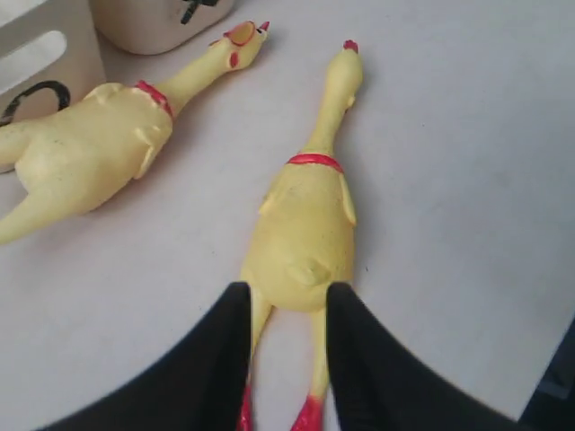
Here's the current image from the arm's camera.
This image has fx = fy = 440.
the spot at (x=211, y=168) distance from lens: 16 inches
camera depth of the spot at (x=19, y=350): 13 inches
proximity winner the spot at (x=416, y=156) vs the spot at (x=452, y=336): the spot at (x=452, y=336)
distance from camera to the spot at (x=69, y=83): 15 inches
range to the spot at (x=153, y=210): 15 inches
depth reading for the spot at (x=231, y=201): 16 inches
